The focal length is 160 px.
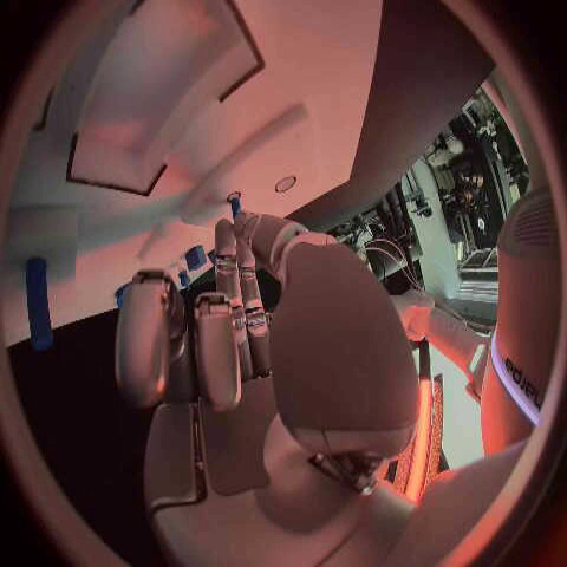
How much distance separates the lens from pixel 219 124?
0.202 ft

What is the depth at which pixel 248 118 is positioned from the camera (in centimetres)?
6.6

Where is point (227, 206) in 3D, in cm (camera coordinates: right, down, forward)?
(-4.5, -5.3, 12.8)

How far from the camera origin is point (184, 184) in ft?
0.28

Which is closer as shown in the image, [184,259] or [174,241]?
[174,241]

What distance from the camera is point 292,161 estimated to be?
0.12 metres

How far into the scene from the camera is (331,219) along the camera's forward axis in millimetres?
410

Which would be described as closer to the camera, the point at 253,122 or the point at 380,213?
the point at 253,122

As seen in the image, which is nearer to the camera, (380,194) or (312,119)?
(312,119)

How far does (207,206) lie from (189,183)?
0.03 metres

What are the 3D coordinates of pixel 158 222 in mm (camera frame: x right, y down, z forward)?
(-94, -38, 100)

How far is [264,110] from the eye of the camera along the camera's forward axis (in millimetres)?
65

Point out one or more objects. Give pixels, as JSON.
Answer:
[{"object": "board", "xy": [297, 72]}]

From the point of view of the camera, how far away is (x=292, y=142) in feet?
0.31

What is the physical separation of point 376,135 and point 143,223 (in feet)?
0.74

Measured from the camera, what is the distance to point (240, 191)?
0.390 feet

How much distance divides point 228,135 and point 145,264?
144 mm

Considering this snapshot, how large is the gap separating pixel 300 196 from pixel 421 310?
0.45m
